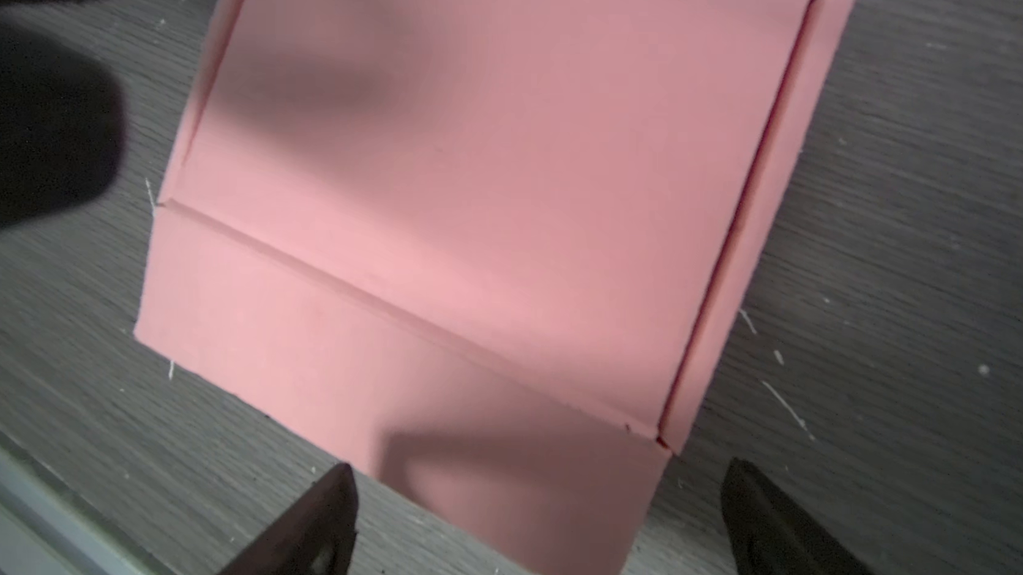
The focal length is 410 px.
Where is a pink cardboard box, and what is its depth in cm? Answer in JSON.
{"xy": [506, 93], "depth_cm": 9.5}
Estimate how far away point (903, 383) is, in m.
0.115
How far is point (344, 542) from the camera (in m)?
0.089
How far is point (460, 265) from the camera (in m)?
0.093
